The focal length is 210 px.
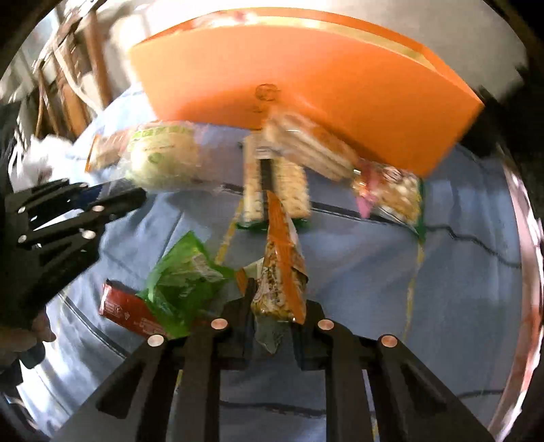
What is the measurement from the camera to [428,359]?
0.342 ft

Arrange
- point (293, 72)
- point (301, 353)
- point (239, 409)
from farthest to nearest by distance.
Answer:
1. point (293, 72)
2. point (239, 409)
3. point (301, 353)

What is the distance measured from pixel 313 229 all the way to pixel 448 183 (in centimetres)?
17.8

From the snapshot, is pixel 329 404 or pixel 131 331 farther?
pixel 131 331

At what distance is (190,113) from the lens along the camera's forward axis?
18.8 centimetres

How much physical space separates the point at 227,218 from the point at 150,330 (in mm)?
96

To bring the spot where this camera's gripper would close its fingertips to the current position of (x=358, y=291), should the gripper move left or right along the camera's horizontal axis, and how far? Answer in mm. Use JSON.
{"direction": "right", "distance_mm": 56}

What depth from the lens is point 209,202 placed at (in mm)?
155

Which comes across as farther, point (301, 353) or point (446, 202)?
point (446, 202)

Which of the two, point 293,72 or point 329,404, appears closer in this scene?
point 329,404

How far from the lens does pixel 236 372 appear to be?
10.8 centimetres

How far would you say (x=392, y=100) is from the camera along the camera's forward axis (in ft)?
0.373

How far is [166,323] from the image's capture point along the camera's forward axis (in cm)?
10.6

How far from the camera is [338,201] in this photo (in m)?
0.156

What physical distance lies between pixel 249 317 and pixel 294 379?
0.066 meters

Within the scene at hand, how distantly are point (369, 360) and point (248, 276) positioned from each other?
0.075 meters

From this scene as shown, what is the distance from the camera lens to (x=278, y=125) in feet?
0.427

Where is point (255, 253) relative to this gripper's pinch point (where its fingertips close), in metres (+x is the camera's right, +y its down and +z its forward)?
(-0.013, -0.022, 0.010)

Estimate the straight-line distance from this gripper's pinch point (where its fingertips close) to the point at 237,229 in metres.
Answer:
0.049

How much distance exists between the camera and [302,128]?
129 mm

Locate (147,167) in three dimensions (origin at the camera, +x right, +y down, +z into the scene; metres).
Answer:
(-0.089, -0.045, 0.126)

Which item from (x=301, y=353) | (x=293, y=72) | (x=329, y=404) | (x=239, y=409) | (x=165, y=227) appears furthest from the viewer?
(x=165, y=227)

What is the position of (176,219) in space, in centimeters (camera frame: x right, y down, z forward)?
(-7.4, -0.9, 15.0)

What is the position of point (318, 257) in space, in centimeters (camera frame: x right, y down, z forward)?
(3.0, 1.8, 13.8)

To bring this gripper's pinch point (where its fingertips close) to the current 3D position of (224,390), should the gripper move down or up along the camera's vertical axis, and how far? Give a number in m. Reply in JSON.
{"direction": "down", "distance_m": 0.064}

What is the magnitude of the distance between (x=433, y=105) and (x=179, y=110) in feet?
0.783
